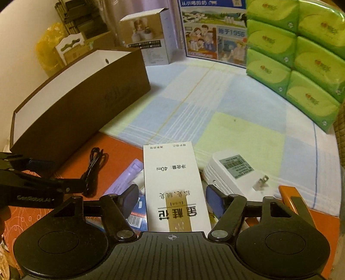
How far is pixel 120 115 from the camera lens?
35.1 cm

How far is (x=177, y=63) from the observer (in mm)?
468

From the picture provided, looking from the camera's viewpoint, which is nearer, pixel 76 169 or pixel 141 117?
pixel 76 169

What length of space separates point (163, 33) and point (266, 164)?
43.2 cm

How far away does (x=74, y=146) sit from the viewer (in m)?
0.299

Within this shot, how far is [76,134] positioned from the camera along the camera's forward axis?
0.952 feet

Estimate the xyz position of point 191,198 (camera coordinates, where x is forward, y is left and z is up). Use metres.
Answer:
(0.150, -0.018, -0.048)

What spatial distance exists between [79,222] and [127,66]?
326mm

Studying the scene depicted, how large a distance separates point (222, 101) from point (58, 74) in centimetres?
47.8

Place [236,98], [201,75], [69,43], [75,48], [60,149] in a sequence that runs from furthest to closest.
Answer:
[69,43] → [75,48] → [201,75] → [236,98] → [60,149]

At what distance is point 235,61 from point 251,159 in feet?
1.075

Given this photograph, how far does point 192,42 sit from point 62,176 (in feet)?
1.700

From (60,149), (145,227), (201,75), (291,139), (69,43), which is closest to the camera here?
(145,227)

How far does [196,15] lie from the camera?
0.345 m

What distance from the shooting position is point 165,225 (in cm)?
13.5

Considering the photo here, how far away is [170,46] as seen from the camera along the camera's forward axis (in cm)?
44.2

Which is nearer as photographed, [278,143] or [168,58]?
[278,143]

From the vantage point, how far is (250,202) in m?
0.087

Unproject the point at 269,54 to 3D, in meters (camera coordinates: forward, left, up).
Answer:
(0.268, -0.216, 0.214)

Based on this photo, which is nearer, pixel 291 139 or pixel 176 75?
pixel 291 139

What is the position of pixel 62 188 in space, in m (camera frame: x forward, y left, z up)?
(0.143, 0.122, -0.044)

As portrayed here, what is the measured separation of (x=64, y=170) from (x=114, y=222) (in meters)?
0.295

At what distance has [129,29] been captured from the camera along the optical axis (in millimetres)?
378
